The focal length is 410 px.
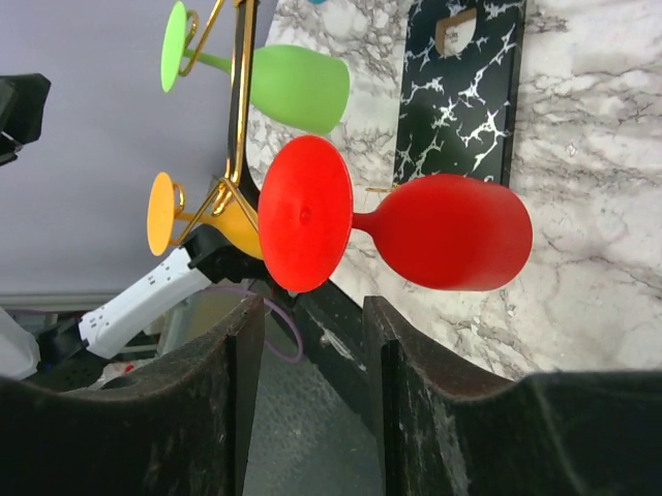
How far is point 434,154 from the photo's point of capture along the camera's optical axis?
46.0cm

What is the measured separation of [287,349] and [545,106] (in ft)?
1.630

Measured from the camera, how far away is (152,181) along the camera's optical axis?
0.815 meters

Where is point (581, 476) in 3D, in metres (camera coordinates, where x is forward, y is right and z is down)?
(0.029, 0.018, 0.017)

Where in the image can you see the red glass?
[414, 229]

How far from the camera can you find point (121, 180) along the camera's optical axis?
777 millimetres

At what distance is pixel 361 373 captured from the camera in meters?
0.546

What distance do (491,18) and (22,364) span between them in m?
0.701

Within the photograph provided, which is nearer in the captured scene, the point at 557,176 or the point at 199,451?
the point at 199,451

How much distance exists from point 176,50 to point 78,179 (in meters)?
0.512

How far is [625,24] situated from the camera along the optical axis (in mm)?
349

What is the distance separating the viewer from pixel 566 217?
0.375 metres

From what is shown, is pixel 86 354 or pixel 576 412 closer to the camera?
pixel 576 412

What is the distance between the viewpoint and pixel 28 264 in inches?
29.57

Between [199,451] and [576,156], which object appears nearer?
[199,451]

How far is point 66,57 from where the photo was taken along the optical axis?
2.089 ft

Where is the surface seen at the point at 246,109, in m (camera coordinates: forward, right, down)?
(0.276, -0.059, -0.096)

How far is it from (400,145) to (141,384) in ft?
1.538
